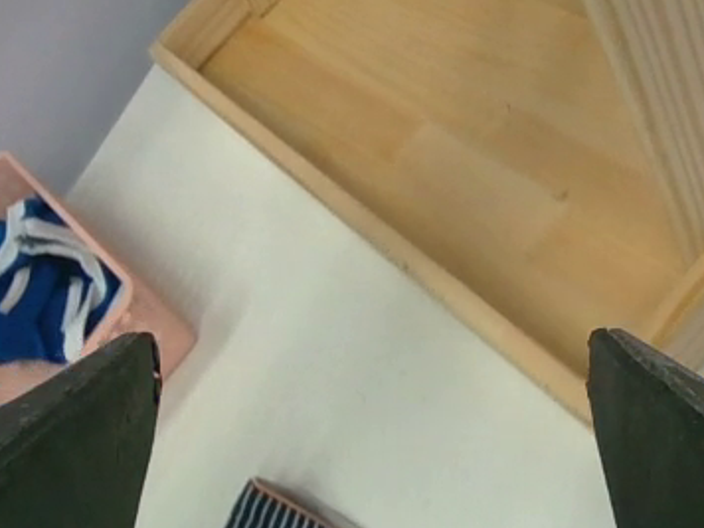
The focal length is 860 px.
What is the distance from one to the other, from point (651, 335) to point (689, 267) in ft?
0.13

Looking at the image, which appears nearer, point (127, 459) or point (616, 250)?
point (127, 459)

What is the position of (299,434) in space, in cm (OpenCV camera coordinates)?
(-3.3, 10.8, 55.0)

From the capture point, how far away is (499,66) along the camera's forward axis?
60.8cm

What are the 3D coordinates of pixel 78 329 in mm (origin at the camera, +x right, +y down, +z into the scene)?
(-218, 52, 691)

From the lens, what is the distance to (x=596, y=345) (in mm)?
143

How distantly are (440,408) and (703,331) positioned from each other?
0.16 metres

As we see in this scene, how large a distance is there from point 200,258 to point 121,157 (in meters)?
0.19

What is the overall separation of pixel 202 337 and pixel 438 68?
0.27 m

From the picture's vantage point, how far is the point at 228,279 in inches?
25.89

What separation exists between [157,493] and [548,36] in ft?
1.37

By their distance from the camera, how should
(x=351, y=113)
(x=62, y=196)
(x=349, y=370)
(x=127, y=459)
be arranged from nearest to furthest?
(x=127, y=459), (x=349, y=370), (x=351, y=113), (x=62, y=196)

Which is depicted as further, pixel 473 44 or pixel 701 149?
pixel 473 44

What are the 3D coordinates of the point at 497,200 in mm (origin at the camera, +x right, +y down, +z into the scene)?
(94, -41, 549)

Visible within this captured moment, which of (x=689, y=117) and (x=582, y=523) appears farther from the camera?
(x=582, y=523)

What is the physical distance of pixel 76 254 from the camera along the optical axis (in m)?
0.69

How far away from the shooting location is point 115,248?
2.479 ft

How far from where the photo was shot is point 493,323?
450mm

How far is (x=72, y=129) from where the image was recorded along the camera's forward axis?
0.90 m

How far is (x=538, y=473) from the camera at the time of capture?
1.486 feet

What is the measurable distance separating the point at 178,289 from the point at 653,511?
0.60m

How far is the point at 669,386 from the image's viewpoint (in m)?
0.11

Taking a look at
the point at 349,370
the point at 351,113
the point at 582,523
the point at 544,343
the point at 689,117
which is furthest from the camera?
the point at 351,113
